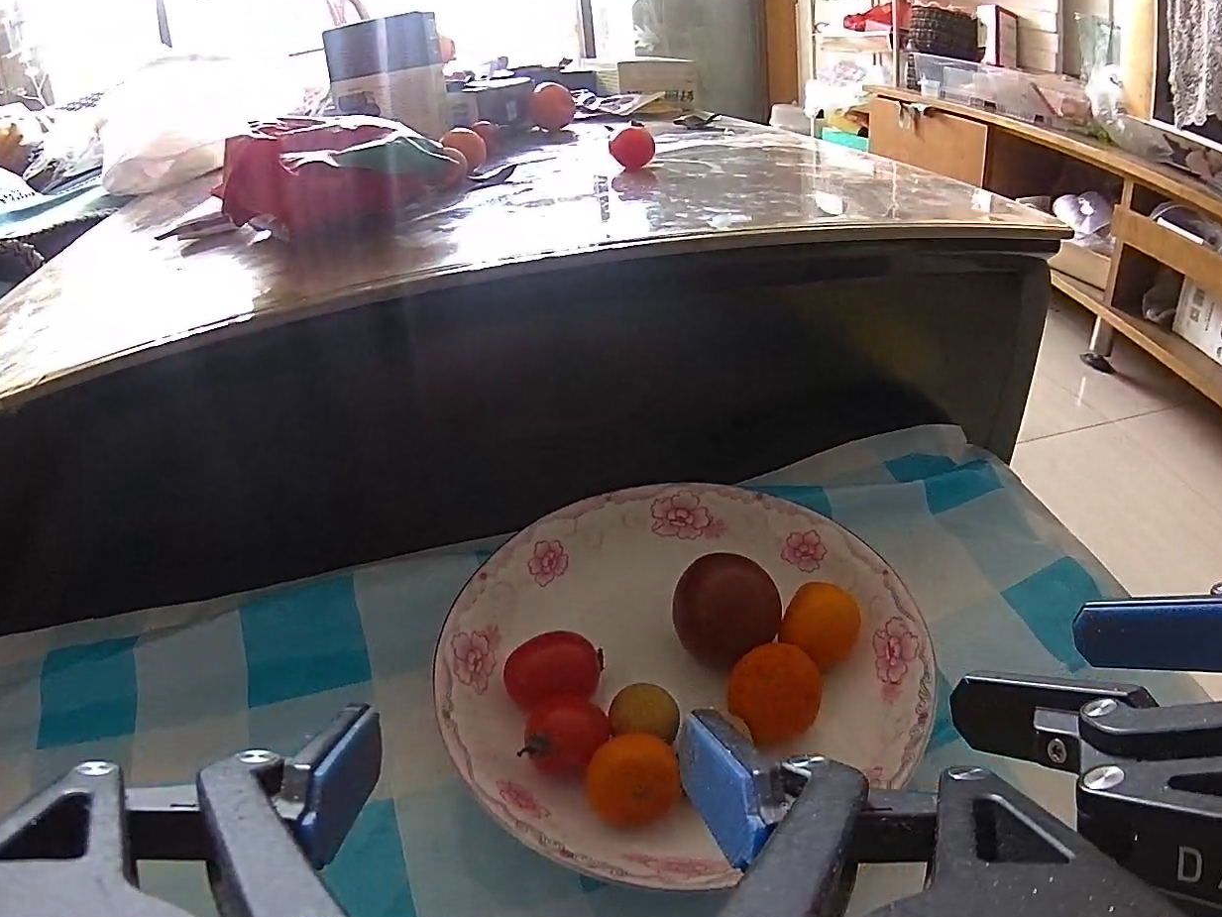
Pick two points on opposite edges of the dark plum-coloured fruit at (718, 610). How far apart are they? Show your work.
Actual size ≈ 4.0 cm
Endpoints: (677, 638), (769, 576)
Size in the image = √((769 − 677)² + (638 − 576)²) = 111 px
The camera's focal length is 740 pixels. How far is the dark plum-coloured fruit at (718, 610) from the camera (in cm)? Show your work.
Depth = focal length × actual size ÷ size in the image = 740 × 4.0 ÷ 111 = 26.7 cm
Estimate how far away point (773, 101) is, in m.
2.229
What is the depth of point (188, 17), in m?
1.794
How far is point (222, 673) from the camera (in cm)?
29.6
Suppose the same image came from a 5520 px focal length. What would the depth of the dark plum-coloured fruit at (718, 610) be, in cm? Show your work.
Depth = focal length × actual size ÷ size in the image = 5520 × 4.0 ÷ 111 = 198.9 cm
